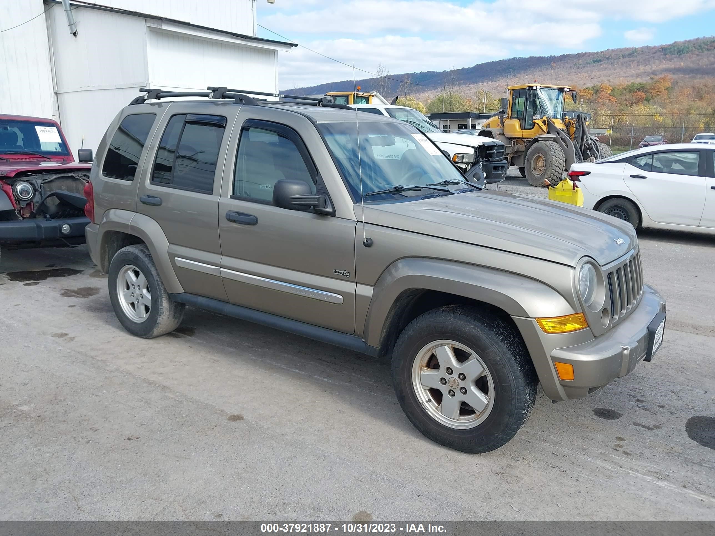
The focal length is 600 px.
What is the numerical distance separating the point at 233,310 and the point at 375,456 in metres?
1.68

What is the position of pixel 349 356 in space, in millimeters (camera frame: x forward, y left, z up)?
(4980, 66, -738)

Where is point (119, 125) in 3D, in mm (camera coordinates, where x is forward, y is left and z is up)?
(5273, 2106, 1257)

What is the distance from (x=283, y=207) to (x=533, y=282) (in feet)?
5.29

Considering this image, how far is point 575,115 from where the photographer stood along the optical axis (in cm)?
2094

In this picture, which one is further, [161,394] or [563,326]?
[161,394]

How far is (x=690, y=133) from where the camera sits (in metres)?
37.0

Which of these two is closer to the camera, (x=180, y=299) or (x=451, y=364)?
(x=451, y=364)

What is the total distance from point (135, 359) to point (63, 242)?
3279 mm

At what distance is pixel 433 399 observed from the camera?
141 inches

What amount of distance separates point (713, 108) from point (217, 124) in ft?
182

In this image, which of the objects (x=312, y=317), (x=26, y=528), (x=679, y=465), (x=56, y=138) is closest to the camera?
(x=26, y=528)

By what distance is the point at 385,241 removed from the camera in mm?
3588

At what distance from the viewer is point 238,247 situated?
431cm

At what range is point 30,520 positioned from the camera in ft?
9.40

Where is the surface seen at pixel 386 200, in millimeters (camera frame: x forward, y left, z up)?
(3885, -189, 438)

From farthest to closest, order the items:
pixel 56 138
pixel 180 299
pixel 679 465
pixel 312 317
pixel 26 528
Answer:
pixel 56 138 > pixel 180 299 > pixel 312 317 > pixel 679 465 > pixel 26 528

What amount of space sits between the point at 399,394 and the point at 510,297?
38.2 inches

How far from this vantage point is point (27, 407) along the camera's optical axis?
13.1ft

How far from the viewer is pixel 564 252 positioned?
3.18 meters

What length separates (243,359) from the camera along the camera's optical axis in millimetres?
4855

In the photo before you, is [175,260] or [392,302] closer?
[392,302]

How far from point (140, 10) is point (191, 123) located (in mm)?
14438
